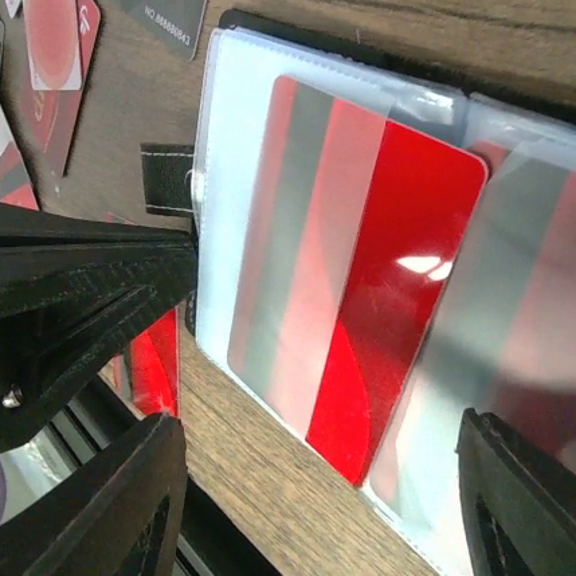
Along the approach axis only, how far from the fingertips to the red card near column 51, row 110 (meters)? 0.167
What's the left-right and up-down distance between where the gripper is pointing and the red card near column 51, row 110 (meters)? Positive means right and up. (-0.122, +0.031)
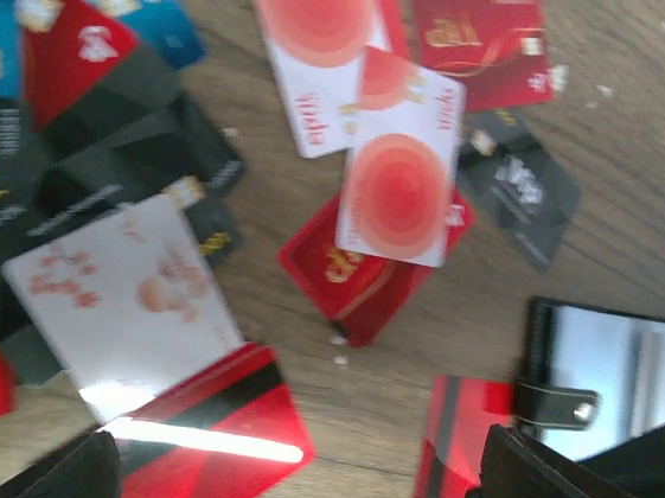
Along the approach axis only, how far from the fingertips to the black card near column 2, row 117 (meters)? 0.069
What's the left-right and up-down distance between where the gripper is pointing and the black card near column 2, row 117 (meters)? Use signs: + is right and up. (-0.086, +0.060)
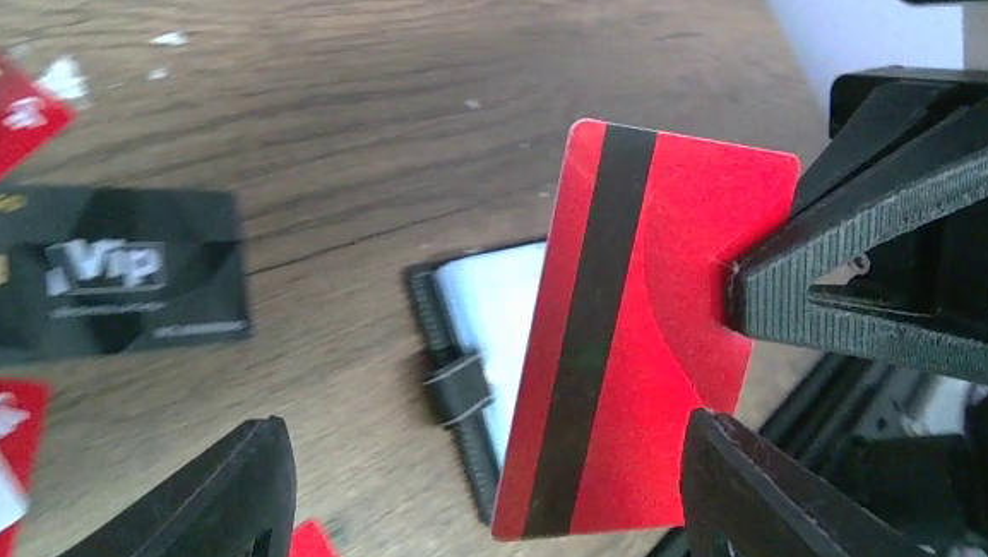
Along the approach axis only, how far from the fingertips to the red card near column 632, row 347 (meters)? 0.039
